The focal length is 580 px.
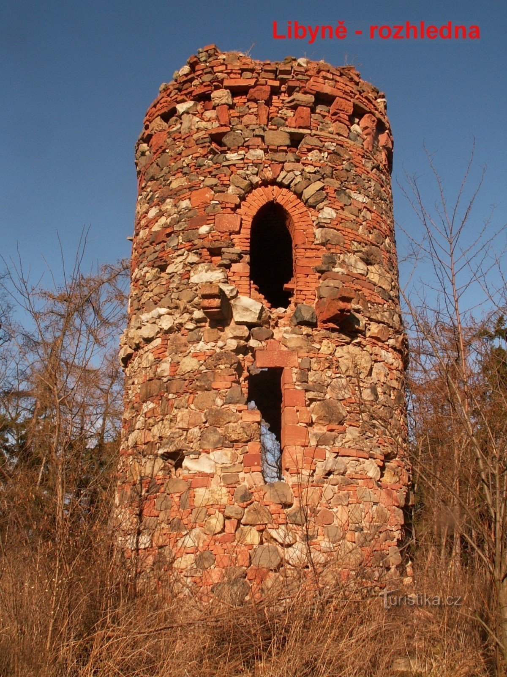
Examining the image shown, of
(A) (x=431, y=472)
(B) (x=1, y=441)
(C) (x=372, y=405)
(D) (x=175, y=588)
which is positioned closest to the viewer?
(A) (x=431, y=472)

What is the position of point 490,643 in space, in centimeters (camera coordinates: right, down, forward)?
(179, 230, 439)

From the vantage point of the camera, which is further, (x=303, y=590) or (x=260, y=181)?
(x=260, y=181)

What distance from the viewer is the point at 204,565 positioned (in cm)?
549

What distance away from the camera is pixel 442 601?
16.3 feet

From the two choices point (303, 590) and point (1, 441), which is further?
point (1, 441)

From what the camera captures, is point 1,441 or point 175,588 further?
point 1,441

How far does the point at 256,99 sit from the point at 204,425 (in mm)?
4080

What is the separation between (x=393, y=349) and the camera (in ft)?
22.8

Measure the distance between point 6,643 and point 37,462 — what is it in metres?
9.00

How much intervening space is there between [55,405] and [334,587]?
306cm

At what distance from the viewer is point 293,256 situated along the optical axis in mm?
6863

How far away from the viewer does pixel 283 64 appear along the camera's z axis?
735 cm

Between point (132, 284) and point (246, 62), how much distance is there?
3.17m

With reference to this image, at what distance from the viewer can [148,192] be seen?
301 inches

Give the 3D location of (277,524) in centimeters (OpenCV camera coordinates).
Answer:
(23, 178, 557)

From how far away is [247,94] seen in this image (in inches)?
285

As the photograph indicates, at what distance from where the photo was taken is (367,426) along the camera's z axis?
627 centimetres

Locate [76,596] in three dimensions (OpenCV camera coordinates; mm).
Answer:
(-1384, 2014, 4535)

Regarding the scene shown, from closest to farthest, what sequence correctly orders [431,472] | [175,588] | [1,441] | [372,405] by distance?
[431,472]
[175,588]
[372,405]
[1,441]

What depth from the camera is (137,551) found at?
5715mm

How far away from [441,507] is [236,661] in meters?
2.07

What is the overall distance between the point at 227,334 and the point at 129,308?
1.78 meters
